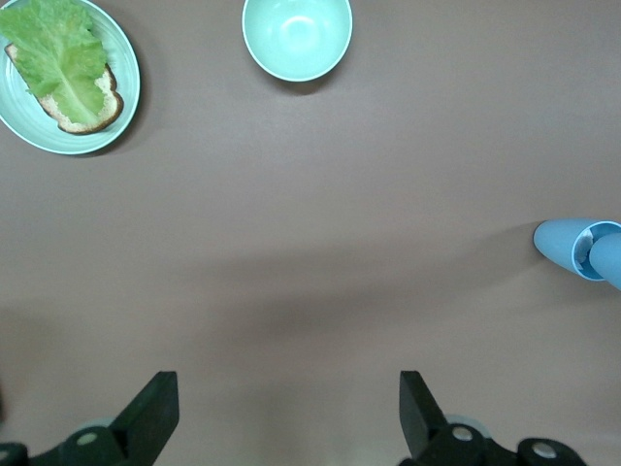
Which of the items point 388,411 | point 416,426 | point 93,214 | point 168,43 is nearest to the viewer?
point 416,426

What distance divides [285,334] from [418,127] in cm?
37.1

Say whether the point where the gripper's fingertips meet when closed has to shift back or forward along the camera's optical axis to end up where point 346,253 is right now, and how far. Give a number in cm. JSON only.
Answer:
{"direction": "forward", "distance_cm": 40.8}

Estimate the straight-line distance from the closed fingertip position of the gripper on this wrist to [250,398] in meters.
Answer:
0.501

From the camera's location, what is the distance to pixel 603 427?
650 millimetres

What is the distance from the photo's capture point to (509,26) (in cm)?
51.8

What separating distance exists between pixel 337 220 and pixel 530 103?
327 millimetres

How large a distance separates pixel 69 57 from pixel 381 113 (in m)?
0.413

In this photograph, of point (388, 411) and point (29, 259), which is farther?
point (388, 411)

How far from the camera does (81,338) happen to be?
582 millimetres

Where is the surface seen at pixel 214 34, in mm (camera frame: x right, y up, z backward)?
(-134, 275, -506)

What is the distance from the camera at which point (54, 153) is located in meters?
0.528

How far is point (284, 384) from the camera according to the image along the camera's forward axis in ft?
2.005

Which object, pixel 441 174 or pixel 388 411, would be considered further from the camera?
pixel 388 411

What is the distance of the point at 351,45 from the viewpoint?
0.515 meters

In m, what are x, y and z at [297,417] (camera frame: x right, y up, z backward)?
(-0.027, -0.301, -0.624)

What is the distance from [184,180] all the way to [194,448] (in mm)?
446

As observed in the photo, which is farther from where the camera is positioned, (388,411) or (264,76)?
(388,411)

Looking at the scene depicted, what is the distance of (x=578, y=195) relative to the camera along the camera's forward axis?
56.9cm

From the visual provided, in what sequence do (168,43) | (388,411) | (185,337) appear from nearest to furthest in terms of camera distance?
(168,43) → (185,337) → (388,411)

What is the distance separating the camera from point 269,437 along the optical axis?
0.629 meters

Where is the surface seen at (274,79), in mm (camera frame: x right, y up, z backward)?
(-55, 219, -520)

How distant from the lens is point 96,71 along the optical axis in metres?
0.484

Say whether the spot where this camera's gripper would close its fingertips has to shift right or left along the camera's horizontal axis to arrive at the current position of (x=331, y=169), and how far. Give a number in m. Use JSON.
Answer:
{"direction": "right", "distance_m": 0.036}

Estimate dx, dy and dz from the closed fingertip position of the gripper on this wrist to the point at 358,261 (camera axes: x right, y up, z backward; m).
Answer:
(0.079, 0.025, -0.411)

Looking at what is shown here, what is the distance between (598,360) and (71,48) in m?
0.912

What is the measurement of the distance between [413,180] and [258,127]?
0.238 metres
